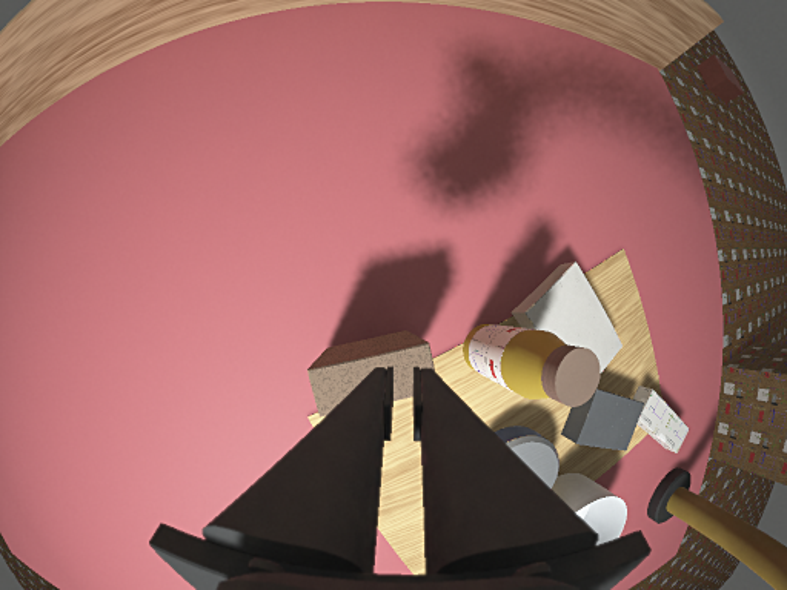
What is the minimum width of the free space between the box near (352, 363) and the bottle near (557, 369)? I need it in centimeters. 4.3
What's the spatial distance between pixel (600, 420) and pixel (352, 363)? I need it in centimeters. 24.6
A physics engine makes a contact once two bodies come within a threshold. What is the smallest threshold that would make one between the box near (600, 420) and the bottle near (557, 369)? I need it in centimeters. 9.2
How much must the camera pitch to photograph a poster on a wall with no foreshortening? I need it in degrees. 84
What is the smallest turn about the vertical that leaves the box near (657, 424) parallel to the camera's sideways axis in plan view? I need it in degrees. 34
